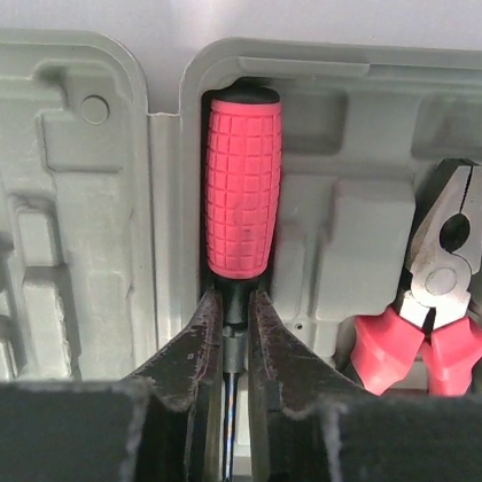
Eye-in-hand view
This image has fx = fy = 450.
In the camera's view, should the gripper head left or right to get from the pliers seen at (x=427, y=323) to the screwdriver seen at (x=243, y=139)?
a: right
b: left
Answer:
b: left
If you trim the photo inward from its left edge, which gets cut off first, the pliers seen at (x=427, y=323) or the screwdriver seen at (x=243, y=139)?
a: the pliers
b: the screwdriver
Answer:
b: the screwdriver
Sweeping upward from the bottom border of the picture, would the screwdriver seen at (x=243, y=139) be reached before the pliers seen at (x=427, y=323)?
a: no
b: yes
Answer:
a: no
